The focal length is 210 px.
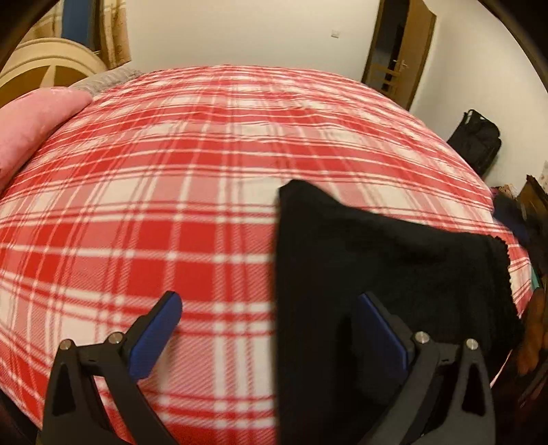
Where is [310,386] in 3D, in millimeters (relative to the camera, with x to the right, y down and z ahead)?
(25, 91, 99)

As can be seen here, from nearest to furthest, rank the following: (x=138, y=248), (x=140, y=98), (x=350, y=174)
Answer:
1. (x=138, y=248)
2. (x=350, y=174)
3. (x=140, y=98)

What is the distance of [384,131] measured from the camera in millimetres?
399

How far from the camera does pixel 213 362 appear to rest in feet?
0.364

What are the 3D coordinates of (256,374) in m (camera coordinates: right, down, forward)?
(-0.007, 0.088, 0.110)

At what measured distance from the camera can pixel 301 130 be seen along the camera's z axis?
32.9 centimetres

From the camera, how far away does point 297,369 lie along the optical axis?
10.7 centimetres

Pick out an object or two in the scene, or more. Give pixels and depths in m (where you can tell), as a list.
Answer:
- plaid blanket (154, 178): 0.206 m
- black pants (377, 260)

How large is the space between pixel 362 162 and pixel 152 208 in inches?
11.05

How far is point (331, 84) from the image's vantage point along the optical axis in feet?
2.412

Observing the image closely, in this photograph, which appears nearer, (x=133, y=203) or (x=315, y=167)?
(x=133, y=203)

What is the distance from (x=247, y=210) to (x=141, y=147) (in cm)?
20.5

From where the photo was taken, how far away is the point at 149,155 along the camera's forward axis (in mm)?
237

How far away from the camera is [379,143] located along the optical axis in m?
0.342

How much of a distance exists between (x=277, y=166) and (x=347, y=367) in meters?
0.223

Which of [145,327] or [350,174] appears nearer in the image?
[145,327]

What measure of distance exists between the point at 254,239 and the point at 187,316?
0.083 m

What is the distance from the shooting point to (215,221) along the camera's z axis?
18.1cm
